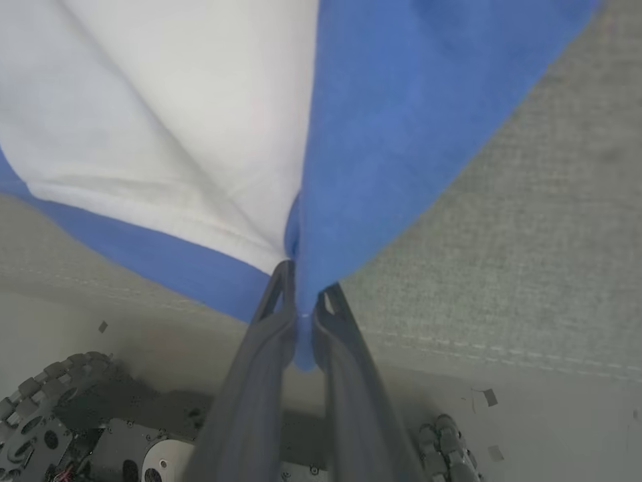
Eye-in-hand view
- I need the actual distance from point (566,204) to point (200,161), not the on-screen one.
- Straight line: 12.2 cm.
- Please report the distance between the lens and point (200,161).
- Around 11.6 cm.
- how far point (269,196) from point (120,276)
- They're about 9.0 cm apart.
